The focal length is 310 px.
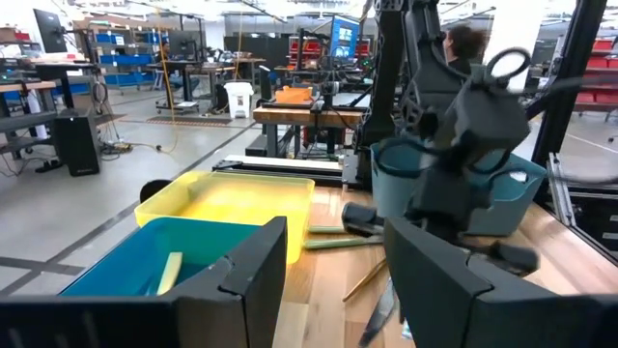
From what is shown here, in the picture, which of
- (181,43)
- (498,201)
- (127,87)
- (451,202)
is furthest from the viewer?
(127,87)

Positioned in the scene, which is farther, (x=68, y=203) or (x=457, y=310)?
(x=68, y=203)

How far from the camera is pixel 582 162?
3.29 m

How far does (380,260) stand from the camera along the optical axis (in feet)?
1.56

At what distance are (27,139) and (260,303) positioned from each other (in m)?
4.50

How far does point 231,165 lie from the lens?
2.629ft

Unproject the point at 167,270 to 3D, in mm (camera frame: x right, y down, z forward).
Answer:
(-192, 125, 417)

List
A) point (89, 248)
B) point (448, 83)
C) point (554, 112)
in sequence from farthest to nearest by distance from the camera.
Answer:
point (89, 248) → point (554, 112) → point (448, 83)

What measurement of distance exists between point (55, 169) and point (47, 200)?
86.2 centimetres

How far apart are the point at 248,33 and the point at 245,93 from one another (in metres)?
1.01

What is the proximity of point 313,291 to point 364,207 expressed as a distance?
0.15 metres

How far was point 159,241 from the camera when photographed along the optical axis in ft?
1.44

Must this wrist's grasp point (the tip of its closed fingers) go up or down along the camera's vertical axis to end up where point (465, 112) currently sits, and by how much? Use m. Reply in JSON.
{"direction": "up", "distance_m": 0.076}

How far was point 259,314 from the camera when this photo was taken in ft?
0.22

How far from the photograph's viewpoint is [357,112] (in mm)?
1772

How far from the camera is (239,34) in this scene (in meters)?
5.08

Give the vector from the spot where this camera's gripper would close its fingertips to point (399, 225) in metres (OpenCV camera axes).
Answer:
(0.017, -0.004, -0.013)

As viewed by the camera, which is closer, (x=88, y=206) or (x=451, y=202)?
(x=451, y=202)

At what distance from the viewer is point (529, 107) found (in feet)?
2.08

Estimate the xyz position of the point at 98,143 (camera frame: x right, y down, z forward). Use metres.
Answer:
(-2.143, -0.331, 3.120)

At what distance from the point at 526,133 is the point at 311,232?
14.22 inches

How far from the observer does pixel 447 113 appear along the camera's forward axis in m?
0.30

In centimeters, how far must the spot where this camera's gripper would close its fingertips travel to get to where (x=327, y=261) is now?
37.8

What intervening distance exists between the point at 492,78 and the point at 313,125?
4.894 ft

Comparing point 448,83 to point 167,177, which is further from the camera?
point 167,177

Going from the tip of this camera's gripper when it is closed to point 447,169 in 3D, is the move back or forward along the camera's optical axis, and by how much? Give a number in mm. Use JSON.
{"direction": "forward", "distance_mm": 206}

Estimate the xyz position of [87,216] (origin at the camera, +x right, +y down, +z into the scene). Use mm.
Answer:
(-1625, 288, 2251)
